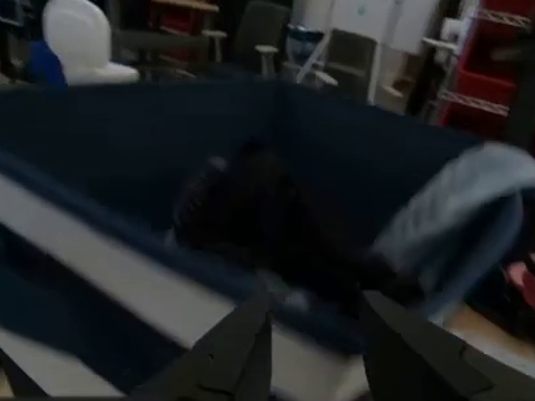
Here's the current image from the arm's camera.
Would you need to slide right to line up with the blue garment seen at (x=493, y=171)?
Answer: yes
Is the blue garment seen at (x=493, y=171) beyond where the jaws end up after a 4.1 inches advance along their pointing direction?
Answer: yes
